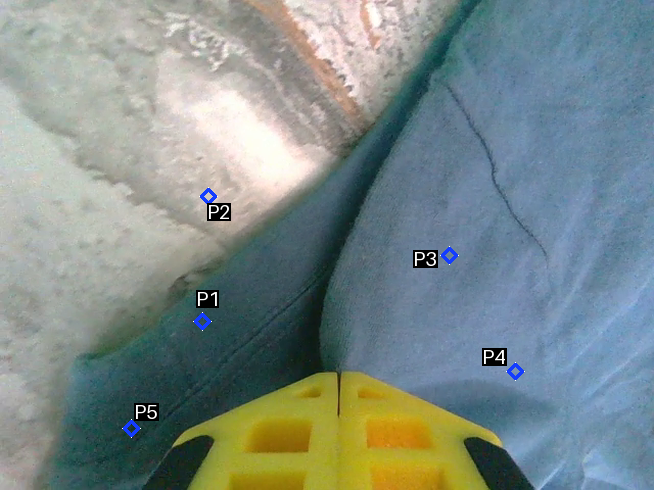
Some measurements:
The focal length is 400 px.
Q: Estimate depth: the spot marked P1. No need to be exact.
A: 9 cm
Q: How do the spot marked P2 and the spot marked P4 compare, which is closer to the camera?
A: the spot marked P2
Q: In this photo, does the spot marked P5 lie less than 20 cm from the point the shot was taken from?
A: yes
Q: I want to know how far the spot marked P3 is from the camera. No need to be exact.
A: 12 cm
